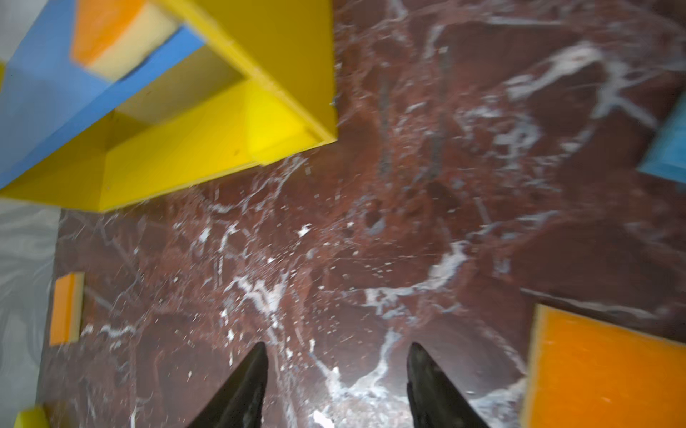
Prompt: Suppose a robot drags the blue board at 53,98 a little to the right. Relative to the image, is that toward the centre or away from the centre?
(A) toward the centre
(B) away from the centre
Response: A

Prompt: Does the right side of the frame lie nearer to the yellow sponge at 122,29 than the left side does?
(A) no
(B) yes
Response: A

